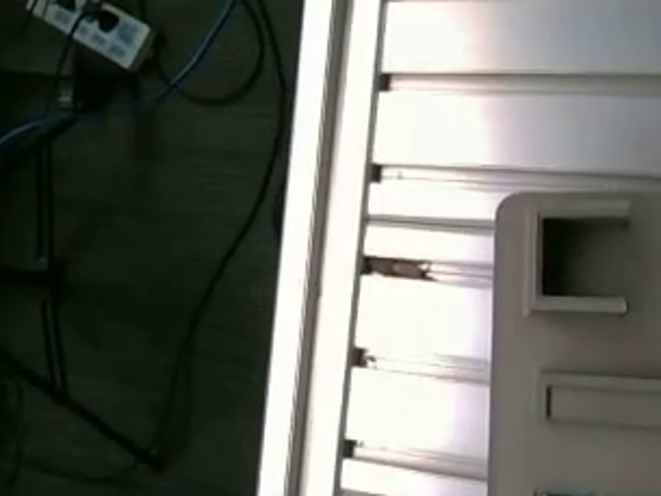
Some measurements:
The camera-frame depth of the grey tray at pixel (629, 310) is 12.9in.
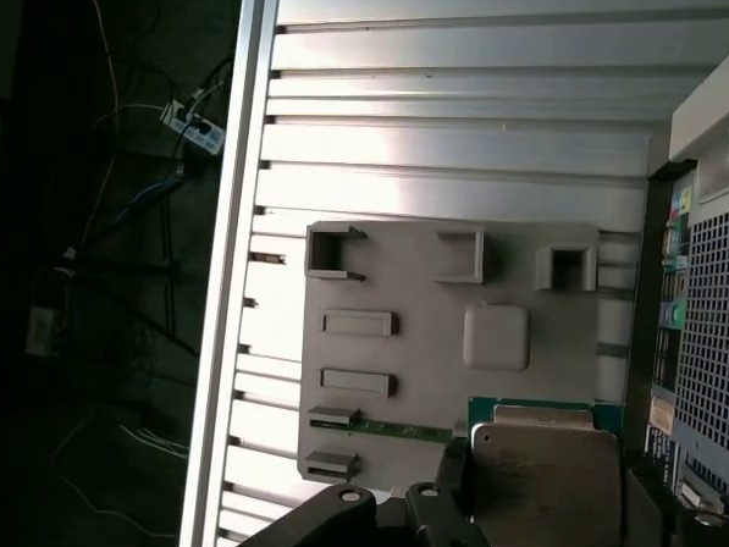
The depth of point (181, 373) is 50.8in.
